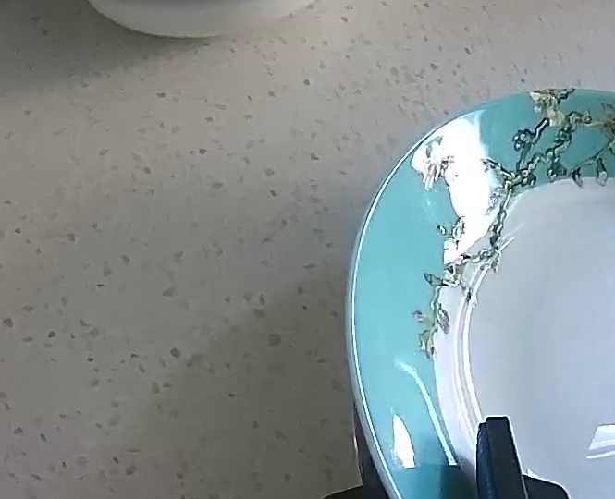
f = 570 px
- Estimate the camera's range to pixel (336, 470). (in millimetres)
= 155
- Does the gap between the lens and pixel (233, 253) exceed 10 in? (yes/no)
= No.
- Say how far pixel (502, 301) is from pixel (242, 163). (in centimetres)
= 10.7
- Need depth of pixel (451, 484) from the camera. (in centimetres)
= 10.3
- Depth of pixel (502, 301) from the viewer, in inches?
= 5.9
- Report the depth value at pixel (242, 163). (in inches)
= 8.2
